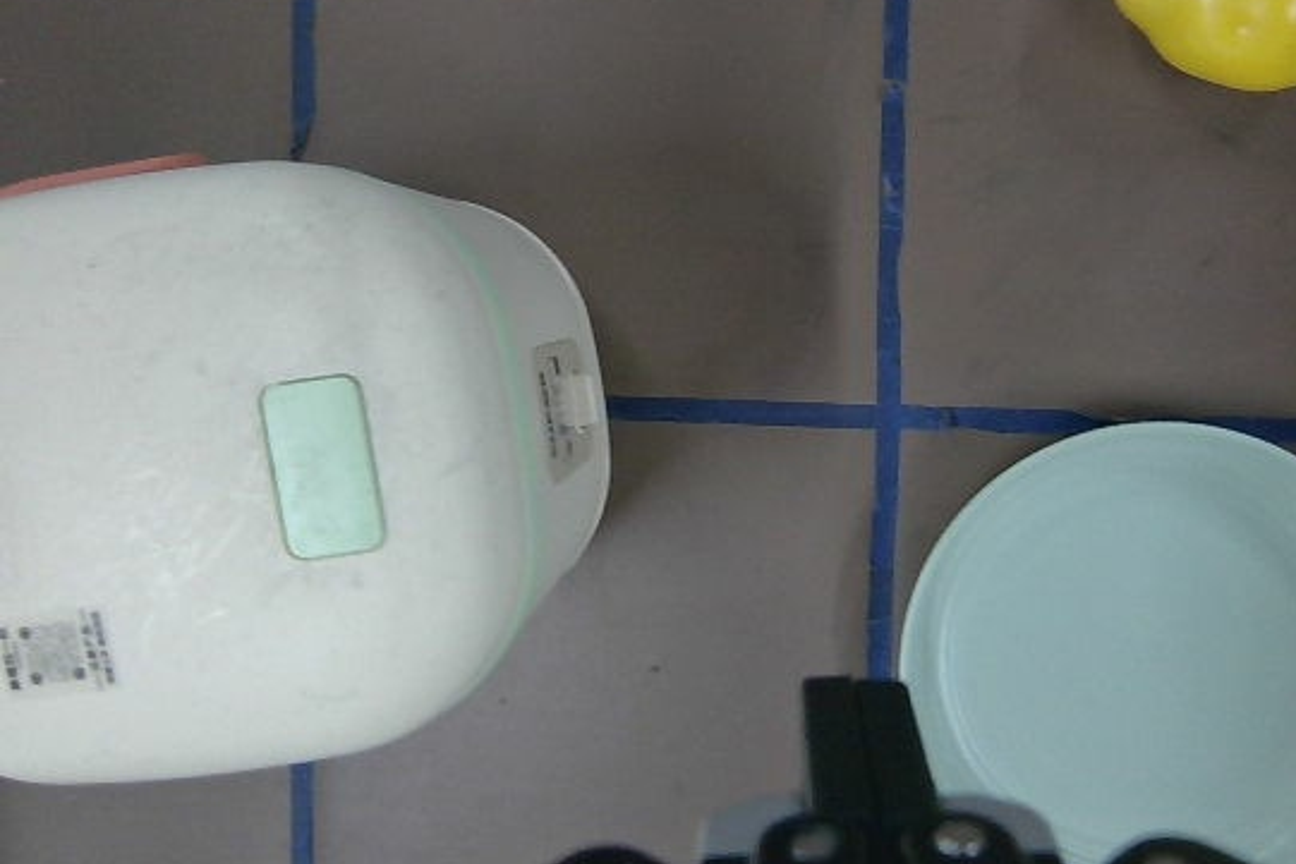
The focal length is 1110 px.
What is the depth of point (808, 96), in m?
0.450
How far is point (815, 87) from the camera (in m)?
0.449
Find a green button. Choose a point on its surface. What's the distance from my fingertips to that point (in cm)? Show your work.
Where the fingertips would meet: at (856, 755), depth ~ 16.0 cm
Green button: at (317, 417), depth ~ 27.8 cm
Forward = object depth - fingertip depth = 27.8 - 16.0 = 11.8 cm
Right of the fingertips ~ -12.7 cm
Down from the fingertips ~ -4.0 cm
Total distance = sqrt(forward**2 + right**2 + down**2) = sqrt(11.8**2 + (-12.7)**2 + (-4.0)**2) = 17.8 cm
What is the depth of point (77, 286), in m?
0.279
